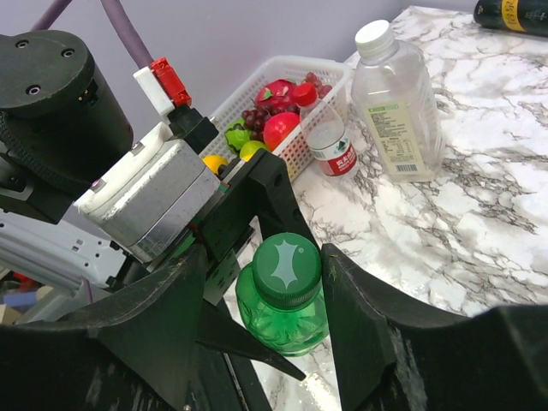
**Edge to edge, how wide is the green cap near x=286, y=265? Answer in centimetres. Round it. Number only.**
3

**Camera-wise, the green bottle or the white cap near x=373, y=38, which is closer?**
green bottle

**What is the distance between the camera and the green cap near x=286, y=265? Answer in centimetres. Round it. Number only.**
14

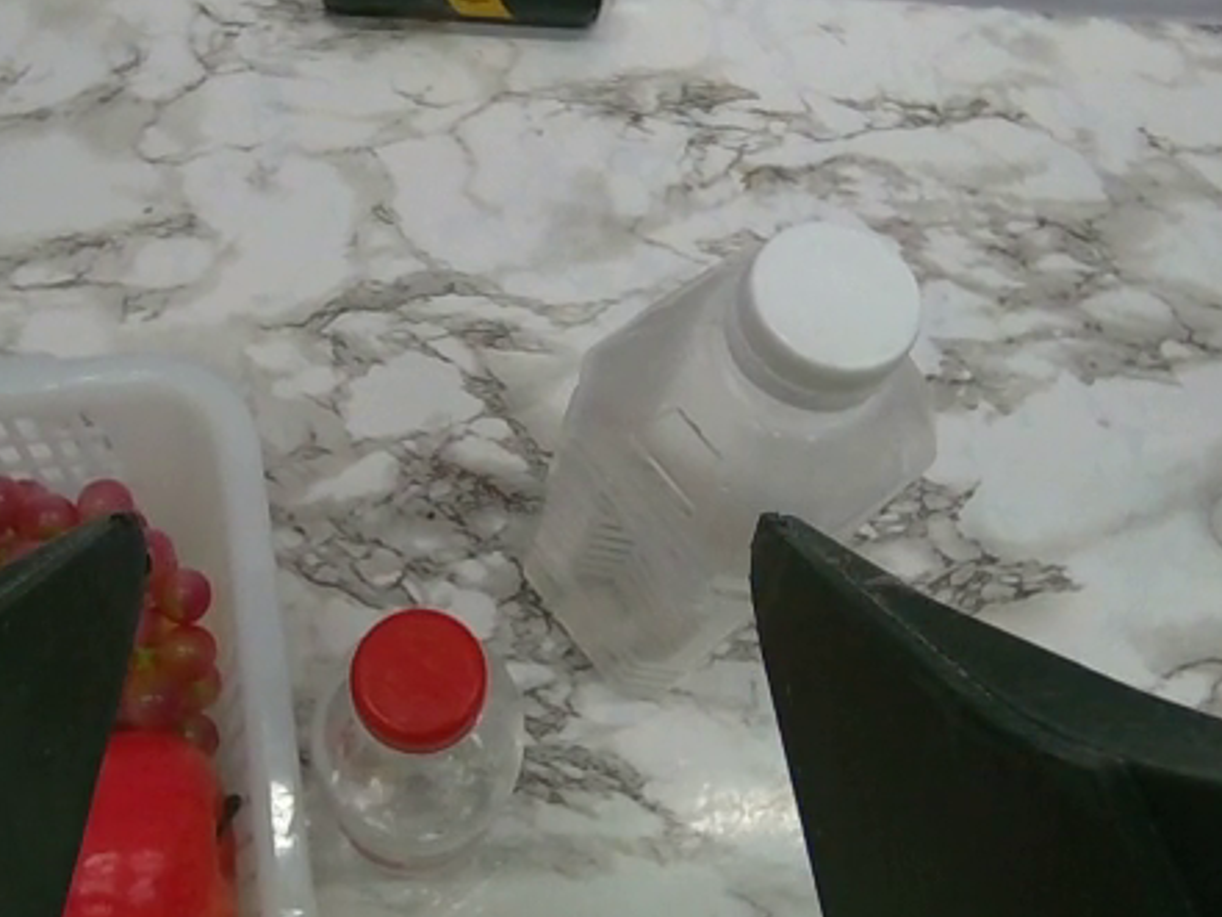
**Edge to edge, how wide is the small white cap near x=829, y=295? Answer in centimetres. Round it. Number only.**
4

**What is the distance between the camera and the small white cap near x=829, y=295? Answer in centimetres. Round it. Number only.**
23

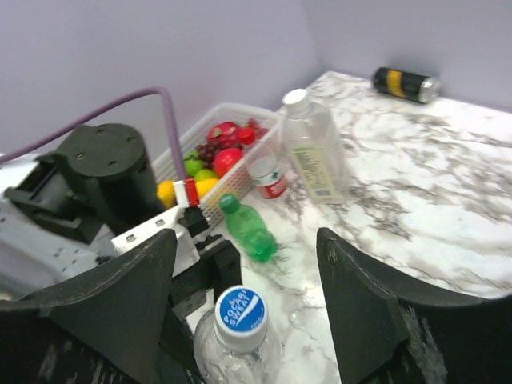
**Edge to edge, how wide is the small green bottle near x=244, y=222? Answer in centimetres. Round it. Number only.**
6

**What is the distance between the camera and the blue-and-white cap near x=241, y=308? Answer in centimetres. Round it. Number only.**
17

